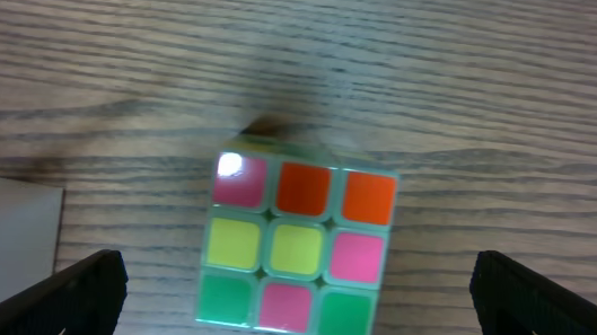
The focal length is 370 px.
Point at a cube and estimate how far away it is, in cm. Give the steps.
Position in the image: (304, 195)
Edge pixels: (207, 226), (386, 250)
Span in the image = sqrt((386 - 207)^2 + (250 - 226)^2) = 181 px
True span ≈ 5.4 cm
Distance = focal length * true span / span in the image = 370 * 5.4 / 181 = 11.0 cm
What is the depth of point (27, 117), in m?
0.160
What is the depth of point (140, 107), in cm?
16.1
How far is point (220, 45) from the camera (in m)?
0.159
